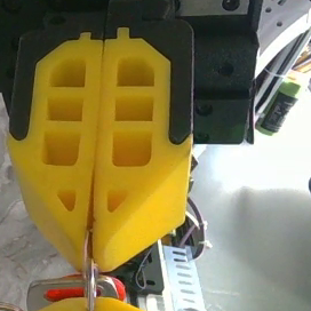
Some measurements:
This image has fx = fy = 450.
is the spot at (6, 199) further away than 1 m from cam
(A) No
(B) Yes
A
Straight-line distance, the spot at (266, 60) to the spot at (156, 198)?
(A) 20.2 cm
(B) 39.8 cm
B
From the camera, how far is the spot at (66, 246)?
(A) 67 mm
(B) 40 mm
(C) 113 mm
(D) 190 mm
C
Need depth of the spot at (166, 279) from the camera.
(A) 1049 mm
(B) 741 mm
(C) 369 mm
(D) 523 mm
D
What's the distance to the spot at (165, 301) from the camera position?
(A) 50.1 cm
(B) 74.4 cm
A
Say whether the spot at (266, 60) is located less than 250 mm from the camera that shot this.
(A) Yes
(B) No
B
